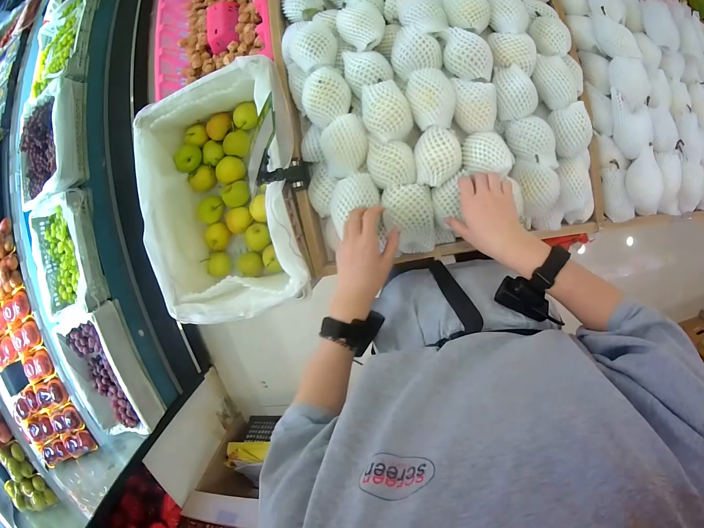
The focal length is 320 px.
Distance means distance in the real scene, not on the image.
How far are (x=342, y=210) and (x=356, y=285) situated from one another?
0.426ft

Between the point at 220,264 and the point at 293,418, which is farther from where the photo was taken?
the point at 220,264

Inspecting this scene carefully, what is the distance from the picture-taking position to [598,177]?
468 millimetres

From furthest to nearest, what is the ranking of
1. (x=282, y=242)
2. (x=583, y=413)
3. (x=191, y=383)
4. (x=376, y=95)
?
(x=191, y=383) → (x=282, y=242) → (x=376, y=95) → (x=583, y=413)

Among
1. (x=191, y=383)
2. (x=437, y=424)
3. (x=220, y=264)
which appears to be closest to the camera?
(x=437, y=424)

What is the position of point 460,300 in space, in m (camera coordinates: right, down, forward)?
(0.133, 0.044, 0.376)

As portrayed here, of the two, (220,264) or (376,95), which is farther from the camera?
(220,264)

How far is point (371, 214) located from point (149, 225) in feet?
1.463

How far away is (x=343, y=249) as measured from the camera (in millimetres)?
430

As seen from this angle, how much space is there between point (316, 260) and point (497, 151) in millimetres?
359

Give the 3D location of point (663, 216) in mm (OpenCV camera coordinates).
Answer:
(714, -134, 472)

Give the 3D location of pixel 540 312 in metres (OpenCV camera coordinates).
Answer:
(0.227, 0.057, 0.335)

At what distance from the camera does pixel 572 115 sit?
1.274ft

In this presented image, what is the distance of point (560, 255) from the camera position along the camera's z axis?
1.044 feet

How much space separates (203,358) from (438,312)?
140.0cm

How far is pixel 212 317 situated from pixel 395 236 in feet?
1.262

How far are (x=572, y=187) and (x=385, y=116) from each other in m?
0.327

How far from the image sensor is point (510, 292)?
1.123 feet

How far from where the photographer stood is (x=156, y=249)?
0.553m

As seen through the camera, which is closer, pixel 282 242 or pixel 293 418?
pixel 293 418

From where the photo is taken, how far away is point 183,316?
57.3cm

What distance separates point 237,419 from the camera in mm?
1575

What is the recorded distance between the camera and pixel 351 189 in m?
0.474
